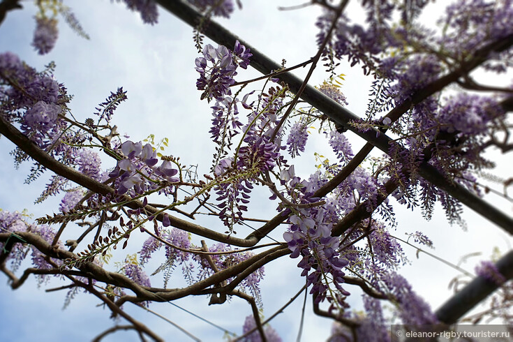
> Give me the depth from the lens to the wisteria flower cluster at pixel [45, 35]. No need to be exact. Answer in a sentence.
It's about 1.8 meters away.
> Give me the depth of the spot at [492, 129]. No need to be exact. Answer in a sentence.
It's about 1.8 meters away.
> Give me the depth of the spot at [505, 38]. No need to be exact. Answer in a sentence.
It's about 1.6 meters away.
